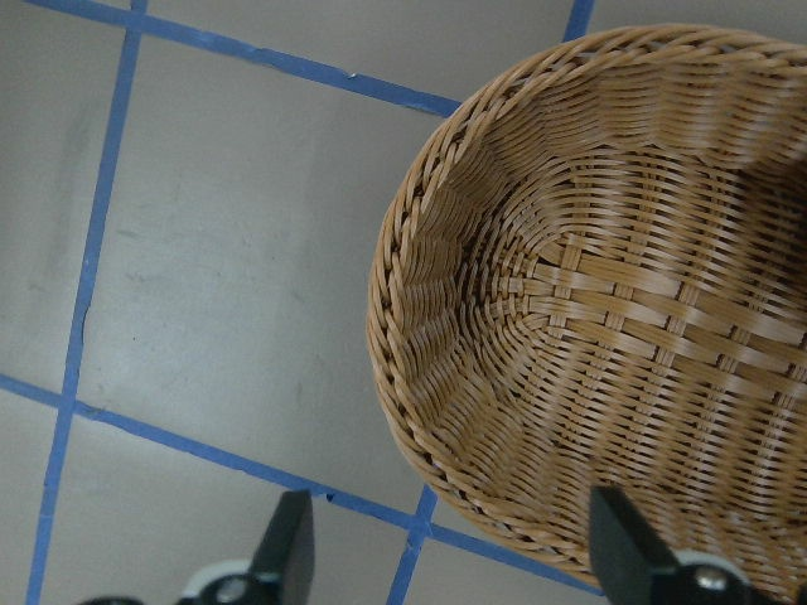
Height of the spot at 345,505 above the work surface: 0 mm.
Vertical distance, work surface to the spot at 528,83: 70 mm.
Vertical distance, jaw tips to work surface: 176 mm.
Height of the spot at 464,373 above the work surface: 20 mm.
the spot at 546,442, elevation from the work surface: 16 mm.
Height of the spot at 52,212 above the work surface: 0 mm.
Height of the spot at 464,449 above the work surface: 54 mm.
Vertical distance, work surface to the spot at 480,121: 71 mm.
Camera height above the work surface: 325 mm.
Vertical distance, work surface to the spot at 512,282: 15 mm.
